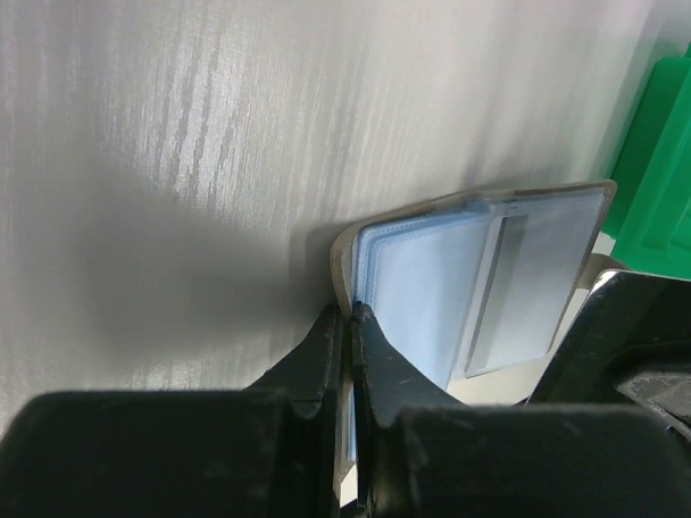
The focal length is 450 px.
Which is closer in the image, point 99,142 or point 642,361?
point 99,142

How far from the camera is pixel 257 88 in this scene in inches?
3.90

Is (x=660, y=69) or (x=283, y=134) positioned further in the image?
(x=660, y=69)

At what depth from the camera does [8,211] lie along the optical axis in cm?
7.8

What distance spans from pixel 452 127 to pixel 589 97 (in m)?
0.103

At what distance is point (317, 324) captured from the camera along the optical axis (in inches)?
4.75

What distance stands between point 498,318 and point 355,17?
14.4 cm

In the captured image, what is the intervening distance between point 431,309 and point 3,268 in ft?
0.437

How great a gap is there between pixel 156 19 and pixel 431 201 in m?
0.103

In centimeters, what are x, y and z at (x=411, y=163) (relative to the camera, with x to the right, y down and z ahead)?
(2.2, -3.1, 14.5)

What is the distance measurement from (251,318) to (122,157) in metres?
0.057

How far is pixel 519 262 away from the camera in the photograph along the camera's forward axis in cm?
19.0

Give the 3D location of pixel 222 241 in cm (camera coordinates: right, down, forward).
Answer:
(-3.1, -0.4, 11.0)

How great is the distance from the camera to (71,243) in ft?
0.286

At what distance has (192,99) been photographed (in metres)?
0.091

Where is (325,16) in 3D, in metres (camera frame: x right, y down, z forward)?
(-0.005, -0.057, 0.103)

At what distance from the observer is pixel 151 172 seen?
92 mm

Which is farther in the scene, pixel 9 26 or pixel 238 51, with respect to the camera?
pixel 238 51

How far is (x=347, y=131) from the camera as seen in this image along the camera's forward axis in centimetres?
12.1

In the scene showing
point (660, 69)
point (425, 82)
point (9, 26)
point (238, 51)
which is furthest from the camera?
point (660, 69)

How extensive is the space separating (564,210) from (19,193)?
187 mm

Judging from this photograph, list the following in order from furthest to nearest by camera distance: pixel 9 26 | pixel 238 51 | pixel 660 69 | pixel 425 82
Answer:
1. pixel 660 69
2. pixel 425 82
3. pixel 238 51
4. pixel 9 26

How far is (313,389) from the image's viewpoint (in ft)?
0.260
